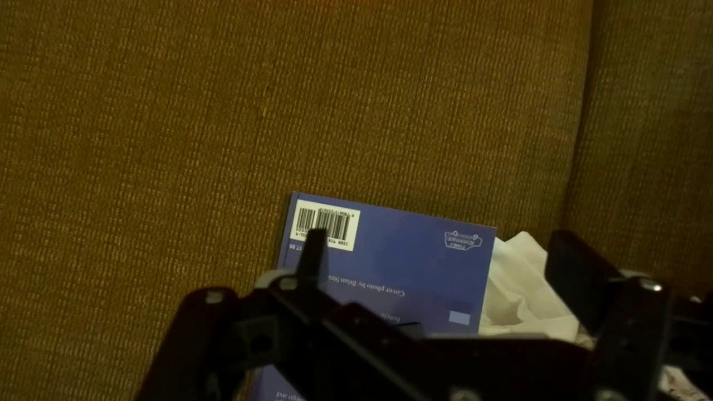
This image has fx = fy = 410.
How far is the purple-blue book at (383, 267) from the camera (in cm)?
29.8
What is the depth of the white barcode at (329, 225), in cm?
32.0
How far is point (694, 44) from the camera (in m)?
0.34
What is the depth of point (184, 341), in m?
0.09
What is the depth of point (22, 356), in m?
0.32
